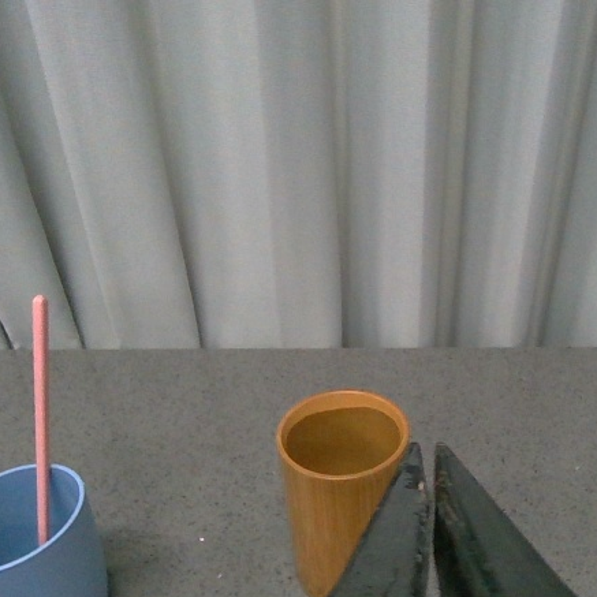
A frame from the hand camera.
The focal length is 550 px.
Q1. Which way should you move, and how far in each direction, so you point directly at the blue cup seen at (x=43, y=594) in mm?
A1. Move 192 mm to the left and 209 mm down to align with the blue cup seen at (x=43, y=594).

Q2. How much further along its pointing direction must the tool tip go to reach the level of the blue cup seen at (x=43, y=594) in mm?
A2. About 113 mm along the axis.

